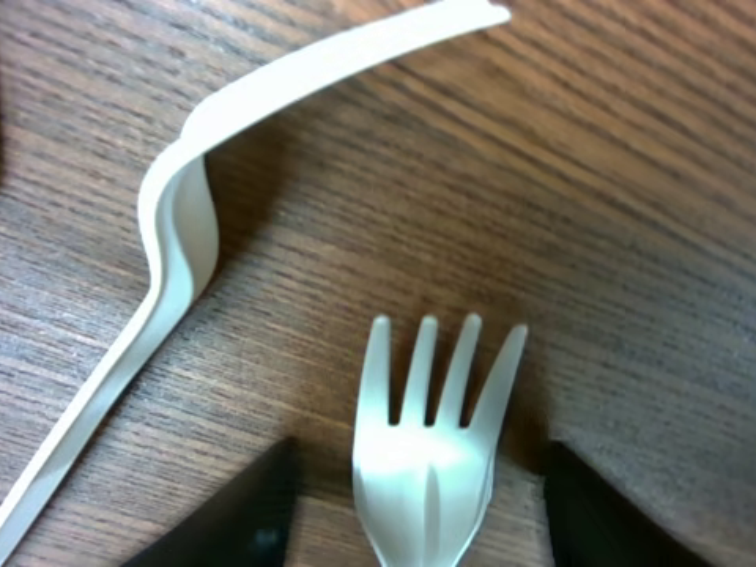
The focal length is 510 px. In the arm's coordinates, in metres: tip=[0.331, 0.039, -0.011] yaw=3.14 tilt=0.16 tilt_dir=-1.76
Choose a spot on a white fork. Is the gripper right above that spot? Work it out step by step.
White fork: pixel (421, 463)
Going straight down, the gripper lands at: (419, 465)
Offset right in the image ≈ 0.000 m
Offset up in the image ≈ 0.002 m
Image right, in the arm's axes = (cos(yaw), sin(yaw)) = (cos(3.14), sin(3.14)) = (-1.000, 0.002)
Image up, in the arm's axes = (-sin(yaw), cos(yaw)) = (-0.002, -1.000)
Move = offset right × image right + offset up × image up = 0.000 × (-1.000, 0.002) + 0.002 × (-0.002, -1.000) = (0.000, -0.002) m
New position = tip + move = (0.331, 0.039) + (0.000, -0.002) = (0.331, 0.037) m
Distance to move = √(0.000² + (-0.002)²) = 0.002 m
Lined up (within 0.02 m)? 0.002 < 0.02, so yes
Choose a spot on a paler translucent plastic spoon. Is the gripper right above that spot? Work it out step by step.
Paler translucent plastic spoon: pixel (177, 219)
Going straight down, the gripper lands at: (419, 465)
Offset right in the image ≈ -0.035 m
Offset up in the image ≈ 0.047 m
Image right, in the arm's axes = (cos(yaw), sin(yaw)) = (cos(3.14), sin(3.14)) = (-1.000, 0.002)
Image up, in the arm's axes = (-sin(yaw), cos(yaw)) = (-0.002, -1.000)
Move = offset right × image right + offset up × image up = -0.035 × (-1.000, 0.002) + 0.047 × (-0.002, -1.000) = (0.035, -0.047) m
New position = tip + move = (0.331, 0.039) + (0.035, -0.047) = (0.366, -0.008) m
Distance to move = √(0.035² + (-0.047)²) = 0.059 m
Lined up (within 0.02 m)? 0.059 ≥ 0.02, so no
